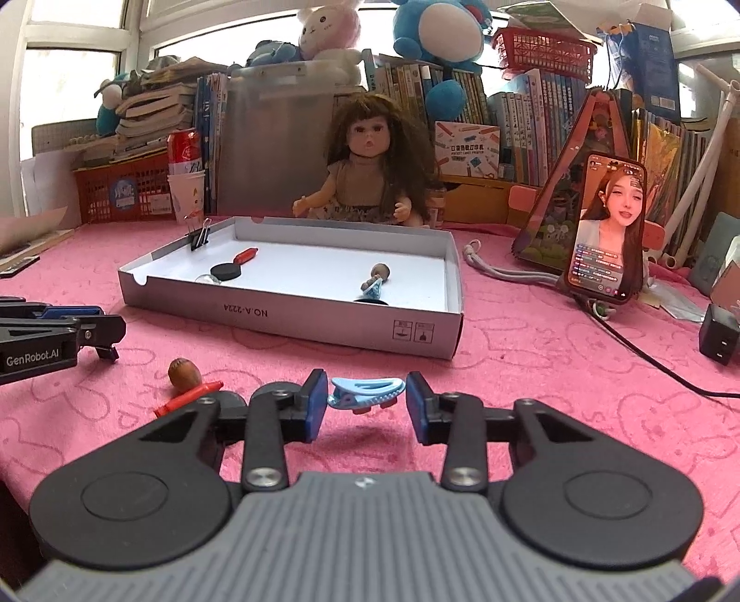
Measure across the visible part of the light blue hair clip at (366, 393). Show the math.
Real span ≈ 1.3 cm
Endpoints: (366, 379), (366, 411)
Span in pixels = 411 - 379 = 32 px
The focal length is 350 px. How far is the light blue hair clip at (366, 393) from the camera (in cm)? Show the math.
Depth = focal length × real span / span in pixels = 350 × 1.3 / 32 = 14.2 cm
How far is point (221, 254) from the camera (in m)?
0.406
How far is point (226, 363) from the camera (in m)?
0.217
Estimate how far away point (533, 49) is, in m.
0.484
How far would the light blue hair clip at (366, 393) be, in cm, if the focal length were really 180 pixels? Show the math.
Depth = focal length × real span / span in pixels = 180 × 1.3 / 32 = 7.3 cm
